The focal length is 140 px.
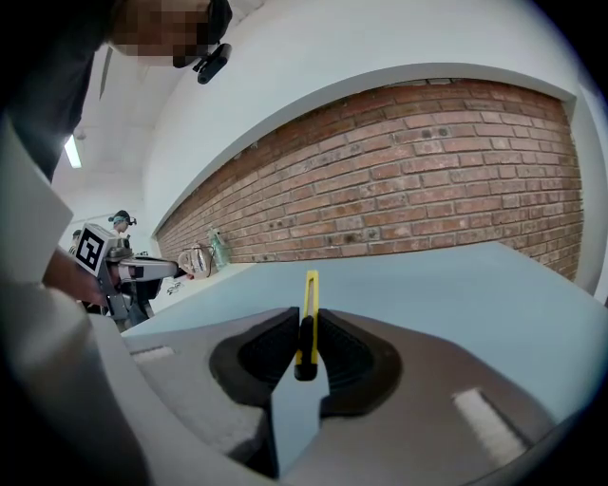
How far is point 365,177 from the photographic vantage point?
0.506 m

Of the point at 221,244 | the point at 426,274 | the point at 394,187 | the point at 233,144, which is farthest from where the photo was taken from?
the point at 221,244

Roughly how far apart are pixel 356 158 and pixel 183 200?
1.550 m

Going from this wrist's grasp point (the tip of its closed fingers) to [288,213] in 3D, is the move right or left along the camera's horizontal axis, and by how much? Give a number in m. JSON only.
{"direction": "left", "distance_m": 0.080}

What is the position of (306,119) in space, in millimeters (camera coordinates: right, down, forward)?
(1, -551, 536)

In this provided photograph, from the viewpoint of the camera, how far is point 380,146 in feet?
1.480

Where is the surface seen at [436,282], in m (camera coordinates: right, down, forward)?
(0.315, 0.099, 0.273)

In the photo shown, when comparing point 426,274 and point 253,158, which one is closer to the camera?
point 426,274

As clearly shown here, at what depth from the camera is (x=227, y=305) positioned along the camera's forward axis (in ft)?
1.351

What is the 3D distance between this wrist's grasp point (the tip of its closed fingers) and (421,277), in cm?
37.6

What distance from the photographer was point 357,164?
19.93 inches

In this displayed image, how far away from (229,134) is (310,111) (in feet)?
1.338

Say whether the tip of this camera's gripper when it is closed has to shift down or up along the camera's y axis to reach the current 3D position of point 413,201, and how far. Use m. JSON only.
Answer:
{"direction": "up", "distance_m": 0.199}

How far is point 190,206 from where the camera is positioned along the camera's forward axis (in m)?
1.166

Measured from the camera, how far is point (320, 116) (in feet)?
1.669

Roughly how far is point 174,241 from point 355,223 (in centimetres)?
232.2

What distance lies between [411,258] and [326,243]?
347mm

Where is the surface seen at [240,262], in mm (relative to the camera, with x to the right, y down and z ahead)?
(-458, 148, 959)

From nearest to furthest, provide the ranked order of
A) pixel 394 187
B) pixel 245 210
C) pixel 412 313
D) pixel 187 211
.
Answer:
1. pixel 412 313
2. pixel 394 187
3. pixel 245 210
4. pixel 187 211

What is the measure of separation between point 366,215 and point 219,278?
76.7cm

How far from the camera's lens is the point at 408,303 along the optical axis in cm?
24.8

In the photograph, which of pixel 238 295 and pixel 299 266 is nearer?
pixel 238 295

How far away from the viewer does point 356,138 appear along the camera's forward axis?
0.479m

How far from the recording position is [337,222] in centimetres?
59.6

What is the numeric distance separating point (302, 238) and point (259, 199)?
32.4 cm

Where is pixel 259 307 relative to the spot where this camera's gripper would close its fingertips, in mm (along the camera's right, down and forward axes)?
(-123, 132, 269)

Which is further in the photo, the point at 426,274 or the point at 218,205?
the point at 218,205
